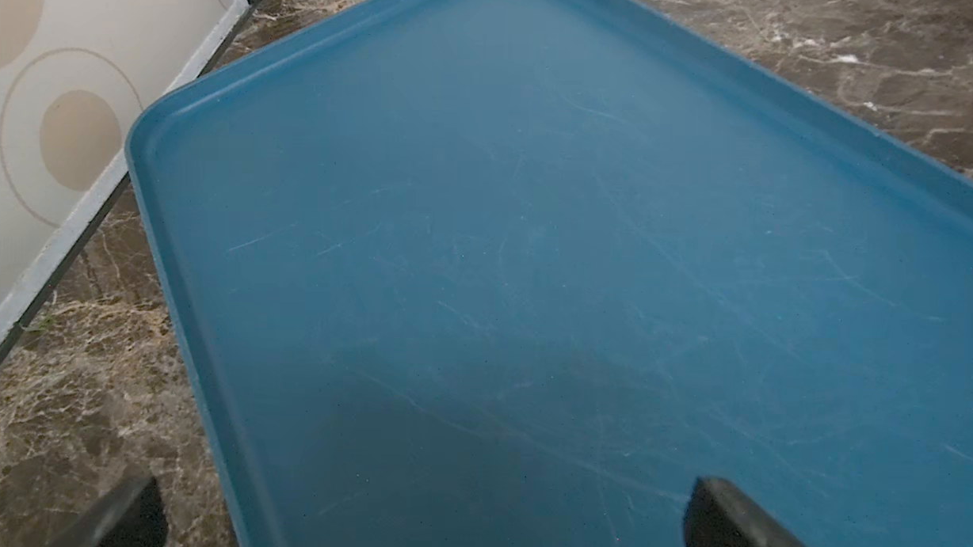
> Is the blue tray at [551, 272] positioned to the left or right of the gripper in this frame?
Right
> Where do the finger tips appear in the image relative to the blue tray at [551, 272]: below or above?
Below
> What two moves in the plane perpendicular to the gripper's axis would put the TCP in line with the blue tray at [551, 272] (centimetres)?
4.9 centimeters to the right; 2.6 centimeters down
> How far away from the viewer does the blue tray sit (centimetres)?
20.5 centimeters
